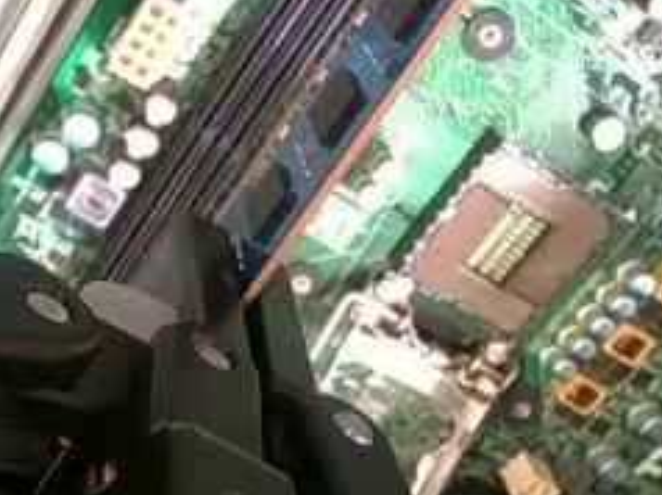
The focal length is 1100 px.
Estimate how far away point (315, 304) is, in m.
0.284
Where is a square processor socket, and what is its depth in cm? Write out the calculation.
Position in the image: (515, 234)
Endpoints: (465, 311), (558, 178)
Span in the image = √((558 − 465)² + (311 − 178)²) = 162 px
Real span ≈ 4.0 cm
Depth = focal length × real span / span in the image = 1100 × 4.0 / 162 = 27.2 cm
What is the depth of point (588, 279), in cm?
28.3
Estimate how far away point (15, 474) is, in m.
0.109
